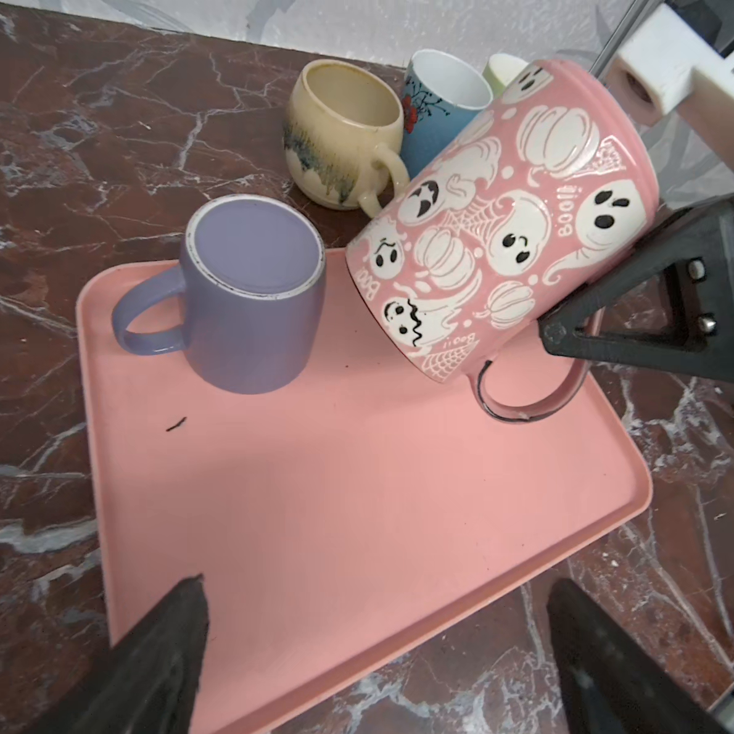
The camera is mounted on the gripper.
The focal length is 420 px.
If the gripper closed right now aiming at the pink mug, on which side of the pink mug, from the camera's view, would the gripper close, left or right?
left
Was the camera aimed too far right to have the pink mug centred?
no
